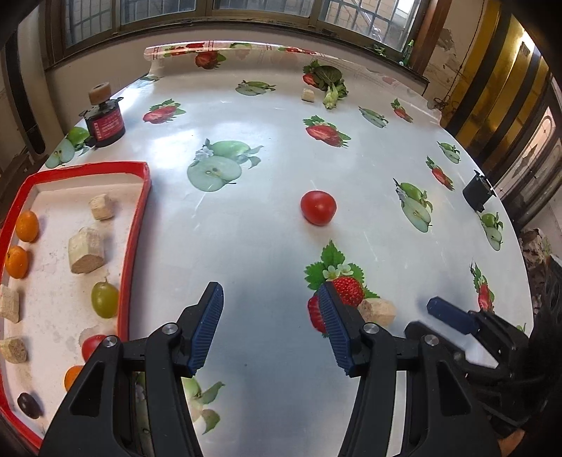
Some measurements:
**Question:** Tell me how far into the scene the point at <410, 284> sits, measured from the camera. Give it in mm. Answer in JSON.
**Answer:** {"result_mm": 188}

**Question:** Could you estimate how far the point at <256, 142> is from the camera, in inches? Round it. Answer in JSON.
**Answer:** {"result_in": 10}

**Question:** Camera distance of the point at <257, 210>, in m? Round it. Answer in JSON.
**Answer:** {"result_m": 0.21}

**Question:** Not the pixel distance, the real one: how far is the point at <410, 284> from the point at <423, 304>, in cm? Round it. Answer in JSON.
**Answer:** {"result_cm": 3}

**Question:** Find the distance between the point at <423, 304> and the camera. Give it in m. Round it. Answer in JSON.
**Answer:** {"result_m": 0.18}

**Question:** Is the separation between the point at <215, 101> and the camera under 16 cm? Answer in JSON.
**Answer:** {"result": false}

